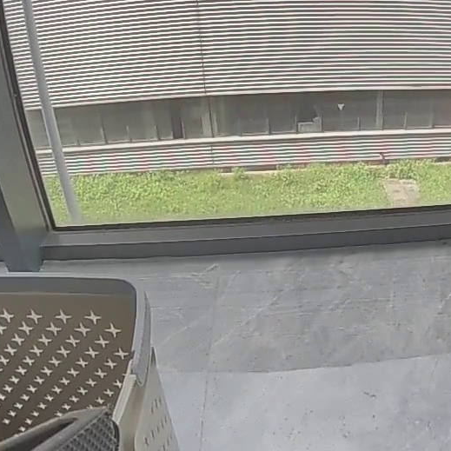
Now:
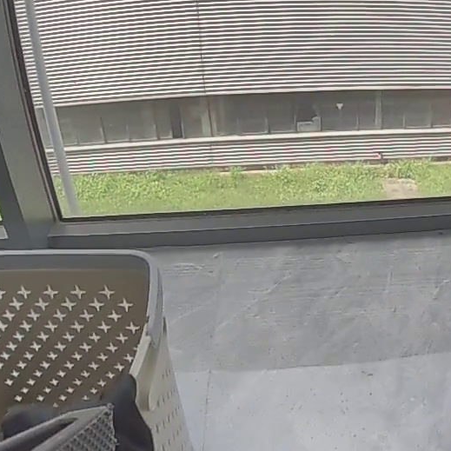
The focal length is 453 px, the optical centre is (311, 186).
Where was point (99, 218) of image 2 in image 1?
[94, 227]
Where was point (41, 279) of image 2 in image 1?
[24, 303]
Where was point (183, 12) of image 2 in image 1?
[178, 14]
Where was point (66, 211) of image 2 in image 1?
[60, 218]
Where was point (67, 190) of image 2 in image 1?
[65, 193]
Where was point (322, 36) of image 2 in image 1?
[323, 39]
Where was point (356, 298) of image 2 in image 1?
[358, 312]
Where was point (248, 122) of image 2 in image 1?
[249, 123]
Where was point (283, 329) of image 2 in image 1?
[282, 346]
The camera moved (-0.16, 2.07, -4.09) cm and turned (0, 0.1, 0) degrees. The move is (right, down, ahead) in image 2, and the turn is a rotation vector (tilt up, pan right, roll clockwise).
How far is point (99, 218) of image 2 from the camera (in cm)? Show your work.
Match in image 1: (94, 227)
Lens distortion: too large to triangulate
Depth ≈ 116.7 cm
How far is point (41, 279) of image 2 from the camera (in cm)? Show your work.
Match in image 1: (24, 303)
Lens distortion: too large to triangulate
Depth ≈ 51.6 cm
